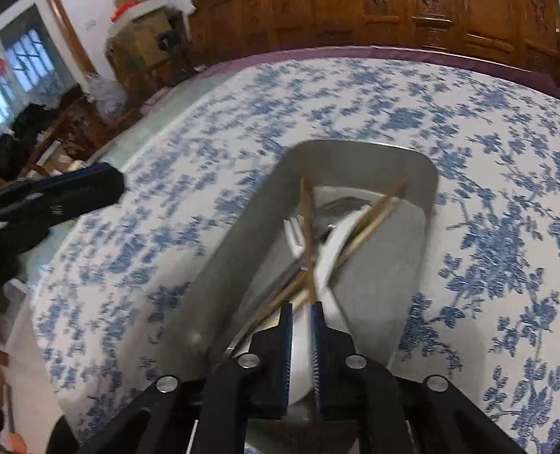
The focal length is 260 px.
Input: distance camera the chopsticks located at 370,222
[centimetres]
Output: Around 20.1 cm.
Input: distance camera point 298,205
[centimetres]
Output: Around 24.3 cm.
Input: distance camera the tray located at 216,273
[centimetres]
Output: Around 17.0 cm.
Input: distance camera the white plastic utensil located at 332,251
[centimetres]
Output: Around 17.2 cm.
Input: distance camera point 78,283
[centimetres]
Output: Around 29.8 cm.
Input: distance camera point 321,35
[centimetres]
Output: Around 101.6 cm.
